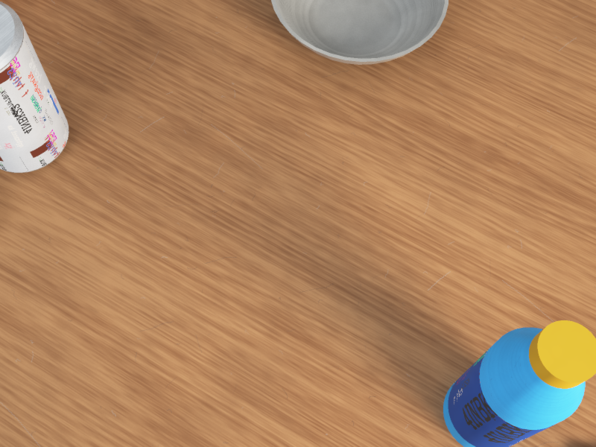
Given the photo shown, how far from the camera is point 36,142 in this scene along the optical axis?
0.52 metres

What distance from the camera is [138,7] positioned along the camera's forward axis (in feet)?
2.03

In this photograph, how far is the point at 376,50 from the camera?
1.976 ft

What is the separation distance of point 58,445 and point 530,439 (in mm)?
306

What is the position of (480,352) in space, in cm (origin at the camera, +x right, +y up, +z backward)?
(12.6, -8.9, -50.0)

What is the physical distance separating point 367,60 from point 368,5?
9.2cm

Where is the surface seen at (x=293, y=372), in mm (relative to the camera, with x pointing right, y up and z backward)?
(-3, -100, -490)

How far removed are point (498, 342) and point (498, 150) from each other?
22.3 centimetres

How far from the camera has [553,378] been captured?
339mm

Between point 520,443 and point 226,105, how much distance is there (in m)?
0.33

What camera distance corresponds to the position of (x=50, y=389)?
1.575ft

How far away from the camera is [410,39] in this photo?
59.4cm

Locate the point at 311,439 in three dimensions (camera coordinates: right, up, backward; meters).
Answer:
(0.008, -0.141, -0.472)

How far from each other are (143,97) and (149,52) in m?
0.04

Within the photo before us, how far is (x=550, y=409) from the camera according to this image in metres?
0.36

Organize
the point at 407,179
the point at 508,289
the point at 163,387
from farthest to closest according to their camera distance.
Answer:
the point at 407,179
the point at 508,289
the point at 163,387

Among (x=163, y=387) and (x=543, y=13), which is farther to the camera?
(x=543, y=13)

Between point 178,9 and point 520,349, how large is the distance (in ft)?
1.35

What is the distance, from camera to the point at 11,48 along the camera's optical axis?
17.63 inches

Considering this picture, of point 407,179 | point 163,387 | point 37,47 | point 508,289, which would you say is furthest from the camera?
point 37,47

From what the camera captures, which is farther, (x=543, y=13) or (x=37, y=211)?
(x=543, y=13)

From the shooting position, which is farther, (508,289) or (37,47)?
(37,47)

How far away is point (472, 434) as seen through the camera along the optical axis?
0.44 m
